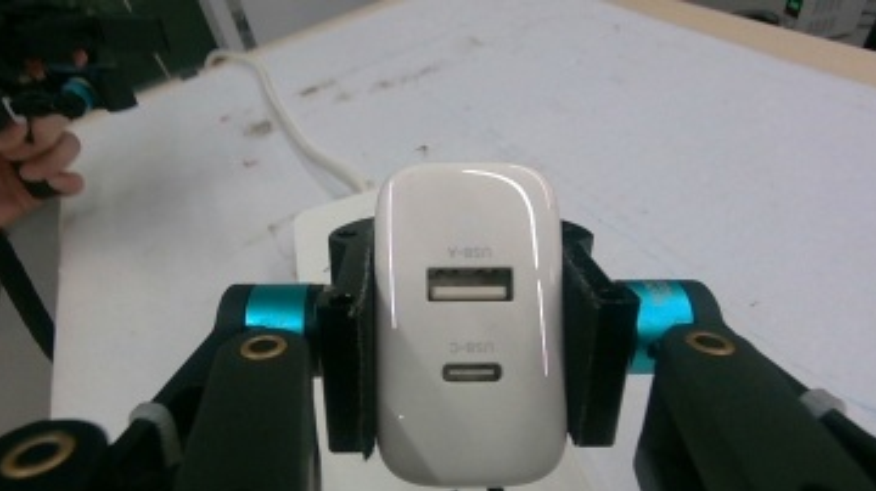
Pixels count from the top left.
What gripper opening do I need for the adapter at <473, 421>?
Probably around 0.033m.
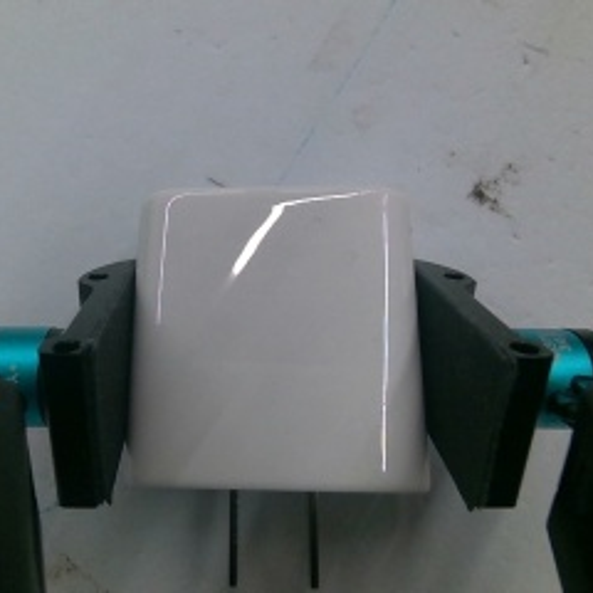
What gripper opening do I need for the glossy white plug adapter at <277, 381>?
Probably around 0.041m.
